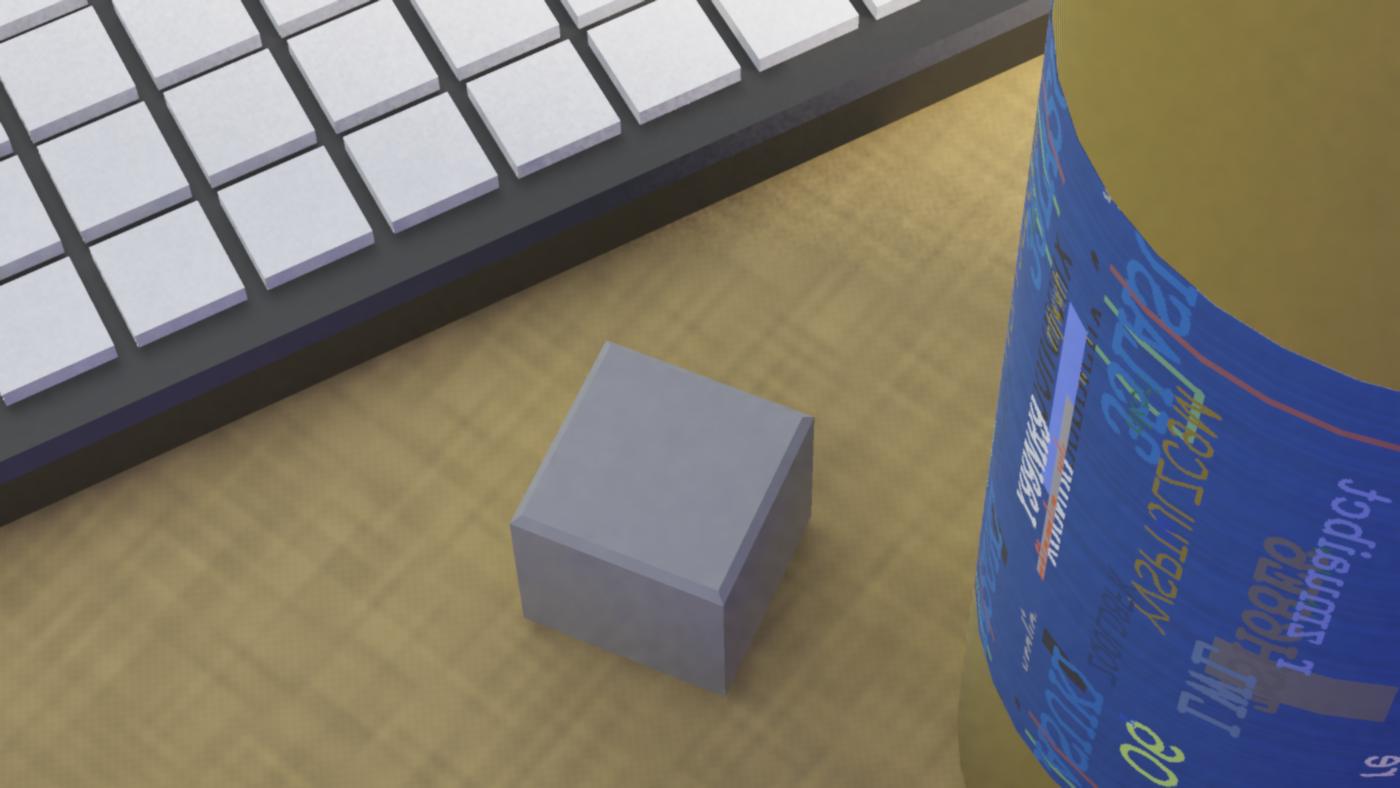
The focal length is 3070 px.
### Tell me by how much the spot at pixel <53, 328> is farther from the camera than the spot at pixel <1186, 749>. Reply in plain English.
The front-to-back separation from the spot at pixel <1186, 749> back to the spot at pixel <53, 328> is 9.1 cm.

### Seen from the camera, which is farther off, the cube near <664, 517> or the spot at pixel <1159, 303>? Reply in plain English.
Between the spot at pixel <1159, 303> and the cube near <664, 517>, the one that lies farther from the camera is the cube near <664, 517>.

### distance camera the spot at pixel <154, 389>
Reply in plain English.
The spot at pixel <154, 389> is at a depth of 40.9 cm.

### I need the actual distance from the spot at pixel <154, 389> to the cube near <664, 517>, not the on-screen one. Reply in plain English.
A string stretched from the spot at pixel <154, 389> to the cube near <664, 517> would measure 7.6 cm.

